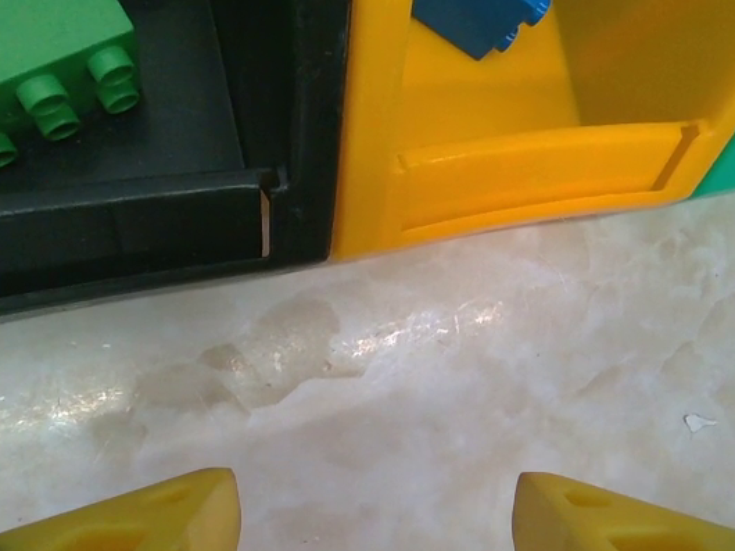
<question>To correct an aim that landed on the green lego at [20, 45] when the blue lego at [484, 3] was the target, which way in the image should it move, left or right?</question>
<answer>right</answer>
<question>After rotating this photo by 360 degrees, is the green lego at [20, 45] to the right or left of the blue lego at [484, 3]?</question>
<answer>left</answer>
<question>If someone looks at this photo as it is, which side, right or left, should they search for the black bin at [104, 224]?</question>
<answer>left</answer>
